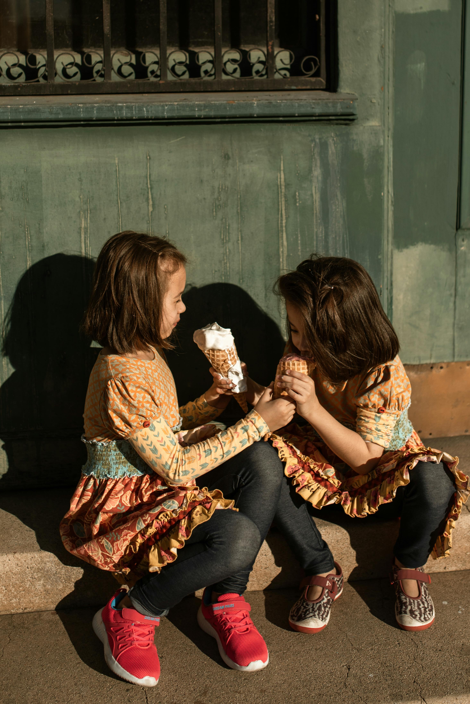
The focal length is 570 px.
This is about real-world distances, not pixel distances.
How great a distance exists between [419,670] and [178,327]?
5.61ft

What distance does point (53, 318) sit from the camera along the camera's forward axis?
8.69 ft

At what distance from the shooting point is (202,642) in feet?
6.67

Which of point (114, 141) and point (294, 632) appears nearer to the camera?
point (294, 632)

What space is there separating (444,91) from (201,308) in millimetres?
1589

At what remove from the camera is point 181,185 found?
2629 millimetres

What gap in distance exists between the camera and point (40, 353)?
266 centimetres

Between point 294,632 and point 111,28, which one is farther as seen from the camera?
point 111,28

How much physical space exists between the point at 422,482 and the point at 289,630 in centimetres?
73

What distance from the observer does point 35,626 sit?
2123 millimetres

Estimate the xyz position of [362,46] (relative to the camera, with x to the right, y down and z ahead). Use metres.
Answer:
(0.59, -1.41, 2.62)

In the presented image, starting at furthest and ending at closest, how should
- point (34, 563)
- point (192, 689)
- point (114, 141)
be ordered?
point (114, 141) > point (34, 563) > point (192, 689)

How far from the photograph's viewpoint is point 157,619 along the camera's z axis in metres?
2.01

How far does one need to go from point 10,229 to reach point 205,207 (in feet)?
2.92

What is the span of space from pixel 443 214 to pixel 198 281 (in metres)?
1.29

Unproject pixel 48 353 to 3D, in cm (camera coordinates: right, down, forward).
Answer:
(-88, 1, 267)

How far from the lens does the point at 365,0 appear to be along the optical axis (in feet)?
8.48

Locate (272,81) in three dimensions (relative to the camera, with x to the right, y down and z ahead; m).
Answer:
(0.17, -1.28, 2.67)

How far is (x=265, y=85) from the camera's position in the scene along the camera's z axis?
2668 mm

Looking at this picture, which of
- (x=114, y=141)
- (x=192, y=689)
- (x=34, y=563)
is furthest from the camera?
(x=114, y=141)

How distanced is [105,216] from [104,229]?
6 centimetres

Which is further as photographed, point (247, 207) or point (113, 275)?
point (247, 207)

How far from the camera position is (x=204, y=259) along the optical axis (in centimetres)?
269
